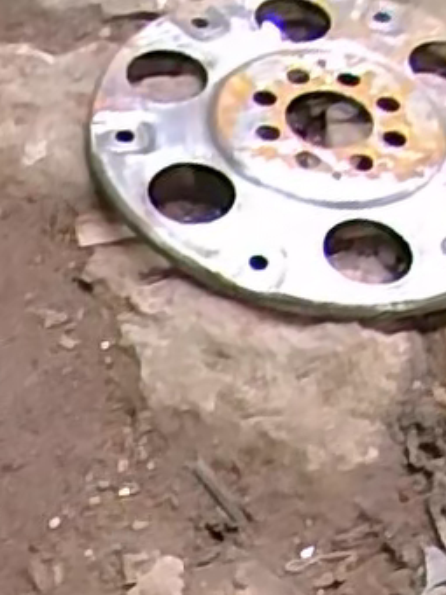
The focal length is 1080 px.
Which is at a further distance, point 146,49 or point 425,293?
point 146,49

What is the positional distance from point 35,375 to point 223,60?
0.778ft

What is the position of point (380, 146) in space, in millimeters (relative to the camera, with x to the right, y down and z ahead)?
(86, -81, 623)

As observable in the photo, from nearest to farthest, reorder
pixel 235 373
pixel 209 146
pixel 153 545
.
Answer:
pixel 153 545, pixel 235 373, pixel 209 146

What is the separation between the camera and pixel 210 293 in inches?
22.13

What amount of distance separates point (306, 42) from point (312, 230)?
14.6cm

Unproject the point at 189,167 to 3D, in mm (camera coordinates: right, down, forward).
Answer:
(-19, -70, 609)

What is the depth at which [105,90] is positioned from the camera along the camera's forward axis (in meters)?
0.650

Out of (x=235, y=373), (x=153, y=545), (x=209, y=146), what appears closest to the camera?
(x=153, y=545)

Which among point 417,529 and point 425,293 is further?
point 425,293

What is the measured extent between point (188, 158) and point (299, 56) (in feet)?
0.347

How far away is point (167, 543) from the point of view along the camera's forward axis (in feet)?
1.561

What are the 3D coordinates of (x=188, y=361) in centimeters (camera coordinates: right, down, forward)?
(-1.7, 3.1, 53.4)

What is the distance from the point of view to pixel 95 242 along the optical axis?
59.4 centimetres

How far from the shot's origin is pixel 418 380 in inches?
21.49

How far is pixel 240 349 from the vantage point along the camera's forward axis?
0.542 meters

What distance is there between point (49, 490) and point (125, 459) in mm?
39

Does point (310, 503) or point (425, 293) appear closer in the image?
point (310, 503)

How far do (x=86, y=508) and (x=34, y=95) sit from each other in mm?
277

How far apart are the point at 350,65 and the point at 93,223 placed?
0.182 meters

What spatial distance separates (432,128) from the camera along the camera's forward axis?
2.090 feet

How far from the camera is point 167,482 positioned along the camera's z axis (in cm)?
50.0

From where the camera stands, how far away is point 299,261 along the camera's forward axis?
570 mm
